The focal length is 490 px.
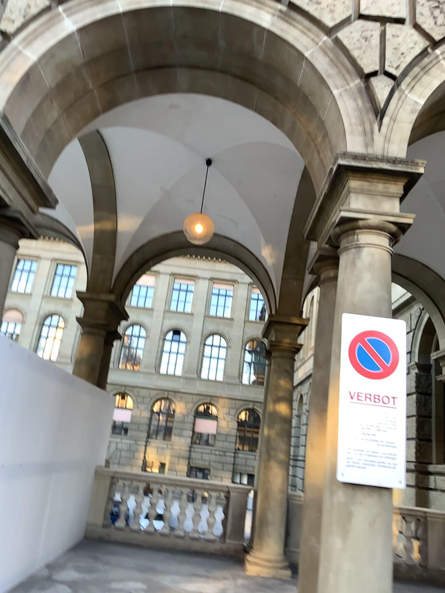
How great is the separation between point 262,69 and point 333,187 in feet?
4.53

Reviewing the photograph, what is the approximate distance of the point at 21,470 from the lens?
440 cm

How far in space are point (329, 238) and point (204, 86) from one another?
213cm

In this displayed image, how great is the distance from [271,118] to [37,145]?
2.20m

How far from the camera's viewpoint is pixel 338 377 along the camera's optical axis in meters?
3.09

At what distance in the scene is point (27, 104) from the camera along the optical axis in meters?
3.91

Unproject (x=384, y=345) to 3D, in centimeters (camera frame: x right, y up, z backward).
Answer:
(101, -34, -305)

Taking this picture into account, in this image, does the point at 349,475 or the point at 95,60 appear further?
the point at 95,60

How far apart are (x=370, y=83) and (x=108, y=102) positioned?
253 cm

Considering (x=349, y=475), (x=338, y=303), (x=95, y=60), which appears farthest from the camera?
(x=95, y=60)

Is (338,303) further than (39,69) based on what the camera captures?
No

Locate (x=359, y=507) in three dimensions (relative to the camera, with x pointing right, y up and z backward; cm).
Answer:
(78, -123, -278)

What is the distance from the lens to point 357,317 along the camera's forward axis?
3.16 metres

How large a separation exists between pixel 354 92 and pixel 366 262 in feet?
4.42

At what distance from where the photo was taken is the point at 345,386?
304 centimetres

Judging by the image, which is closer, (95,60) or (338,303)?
(338,303)

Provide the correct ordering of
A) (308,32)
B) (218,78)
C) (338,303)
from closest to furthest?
(338,303) → (308,32) → (218,78)

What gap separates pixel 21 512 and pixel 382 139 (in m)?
4.34

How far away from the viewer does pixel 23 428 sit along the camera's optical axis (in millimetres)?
4434

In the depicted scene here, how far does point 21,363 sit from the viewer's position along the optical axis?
4297 mm

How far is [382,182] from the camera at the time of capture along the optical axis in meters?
3.46

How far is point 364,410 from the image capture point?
2977mm

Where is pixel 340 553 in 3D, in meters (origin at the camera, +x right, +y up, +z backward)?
(0.67, -1.48, -2.77)
